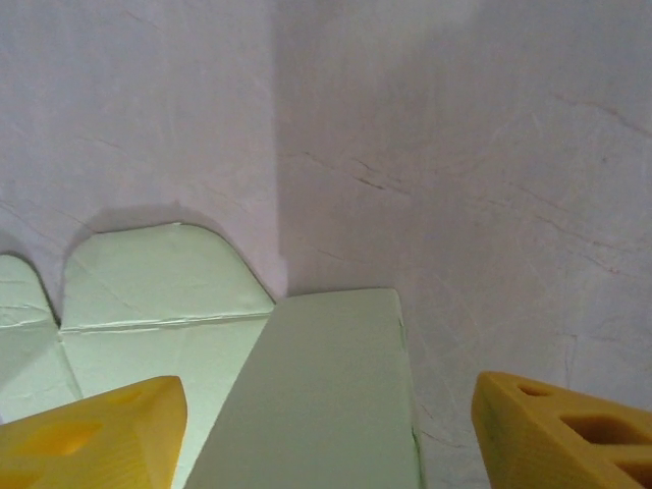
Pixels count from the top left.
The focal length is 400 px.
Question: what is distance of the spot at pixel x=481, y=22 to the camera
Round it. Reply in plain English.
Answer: Looks like 0.10 metres.

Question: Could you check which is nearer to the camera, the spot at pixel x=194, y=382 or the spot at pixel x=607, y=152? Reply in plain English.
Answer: That's the spot at pixel x=607, y=152.

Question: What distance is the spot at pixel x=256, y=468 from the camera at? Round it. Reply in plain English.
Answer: It's roughly 0.07 metres from the lens.

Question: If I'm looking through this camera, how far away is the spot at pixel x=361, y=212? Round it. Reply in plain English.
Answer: The camera is 0.13 metres from the spot at pixel x=361, y=212.

